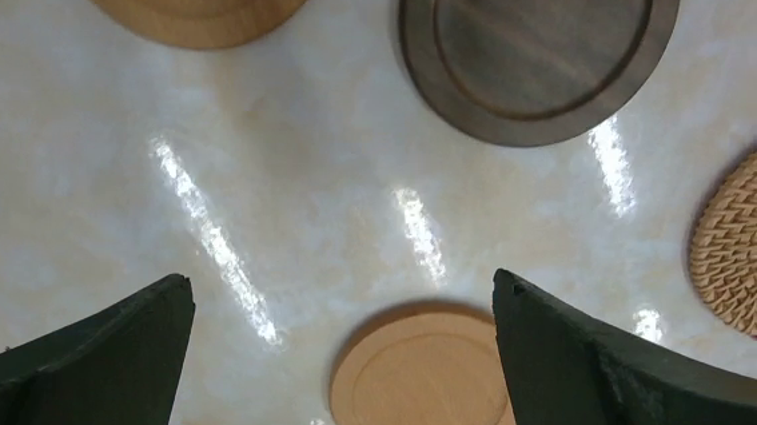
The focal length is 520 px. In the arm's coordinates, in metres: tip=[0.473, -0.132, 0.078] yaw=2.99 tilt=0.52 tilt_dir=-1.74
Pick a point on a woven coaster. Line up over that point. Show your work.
Woven coaster: at (722, 257)
Spot straight below the gripper: (340, 217)
Offset right in the picture ≈ 0.152 m
Offset up in the picture ≈ -0.017 m
Picture right, in the arm's axes = (cos(yaw), sin(yaw)) = (cos(2.99), sin(2.99)) = (-0.989, 0.151)
Picture up, in the arm's axes = (-sin(yaw), cos(yaw)) = (-0.151, -0.989)
Move = offset right × picture right + offset up × picture up = 0.152 × (-0.989, 0.151) + (-0.017) × (-0.151, -0.989) = (-0.148, 0.040) m
Goal = tip + move = (0.473, -0.132) + (-0.148, 0.040) = (0.325, -0.092) m
Distance to move = √((-0.148)² + 0.040²) = 0.153 m
Already lined up (within 0.02 m)? 0.153 ≥ 0.02, so no
